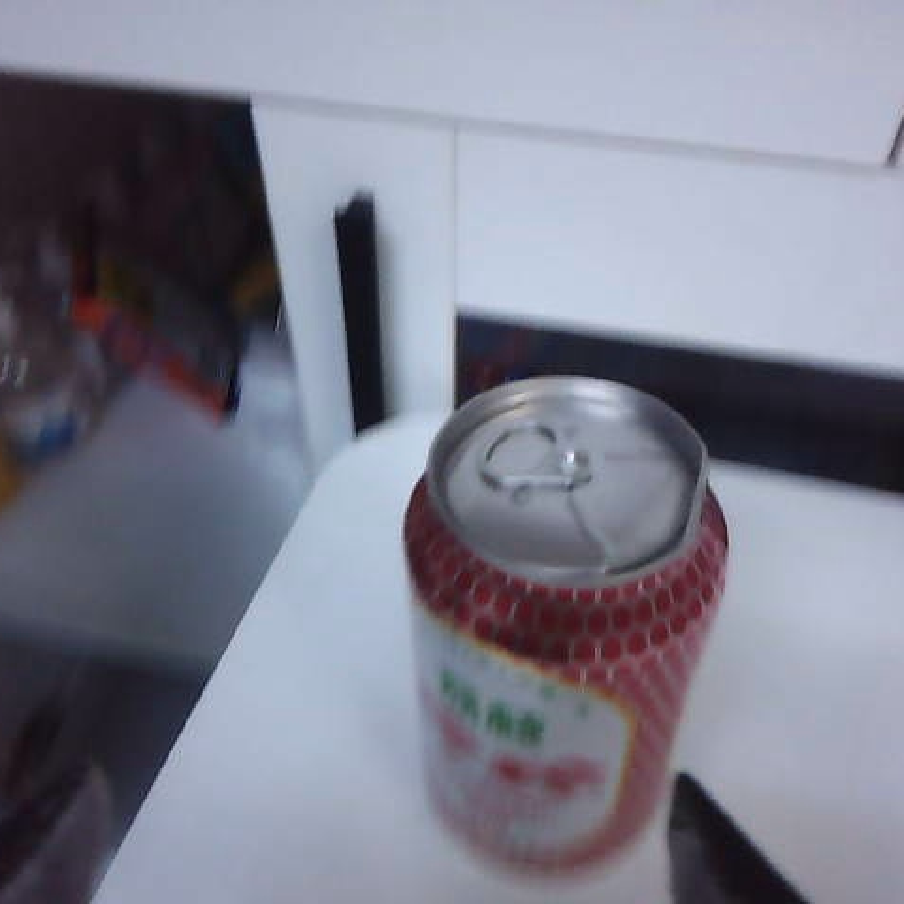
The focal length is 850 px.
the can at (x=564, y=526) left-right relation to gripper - right
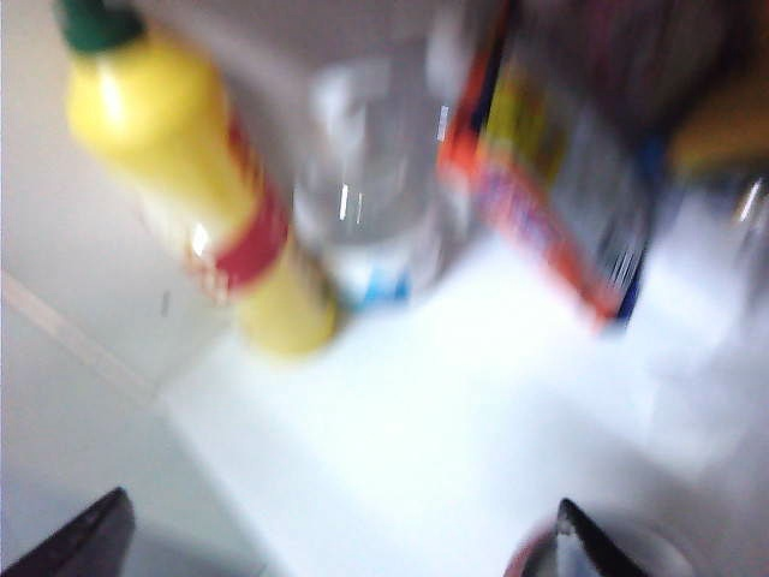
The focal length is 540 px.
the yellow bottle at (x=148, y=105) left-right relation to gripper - left
